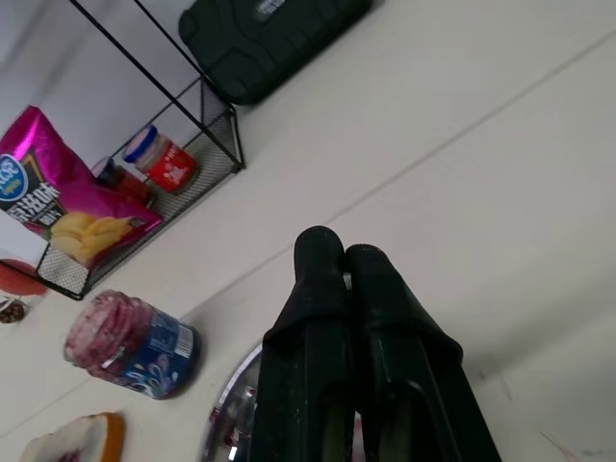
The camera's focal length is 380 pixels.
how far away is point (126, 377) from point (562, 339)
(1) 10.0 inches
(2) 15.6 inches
(1)
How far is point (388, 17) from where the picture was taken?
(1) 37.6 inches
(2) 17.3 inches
(2)
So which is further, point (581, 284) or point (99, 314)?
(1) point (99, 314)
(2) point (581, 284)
(1)
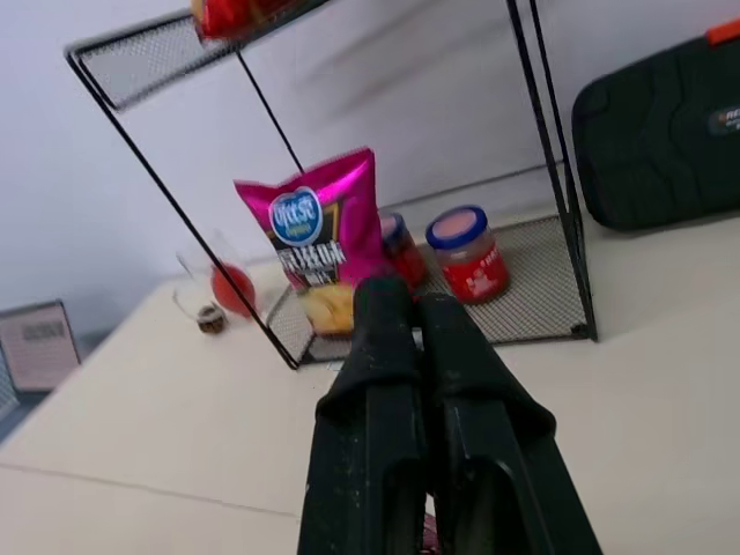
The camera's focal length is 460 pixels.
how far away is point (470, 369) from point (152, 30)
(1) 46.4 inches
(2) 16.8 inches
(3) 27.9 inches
(2)
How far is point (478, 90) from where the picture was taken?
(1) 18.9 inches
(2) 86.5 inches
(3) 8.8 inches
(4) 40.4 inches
(1)
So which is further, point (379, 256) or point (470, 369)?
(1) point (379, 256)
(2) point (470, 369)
(1)
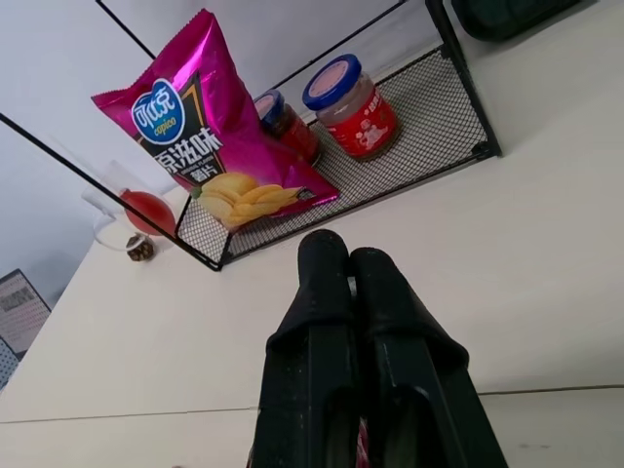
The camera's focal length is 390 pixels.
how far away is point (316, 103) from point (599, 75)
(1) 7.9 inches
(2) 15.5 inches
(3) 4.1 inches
(1)
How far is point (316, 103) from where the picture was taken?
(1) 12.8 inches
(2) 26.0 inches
(1)
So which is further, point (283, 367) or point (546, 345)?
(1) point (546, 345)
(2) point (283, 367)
(1)
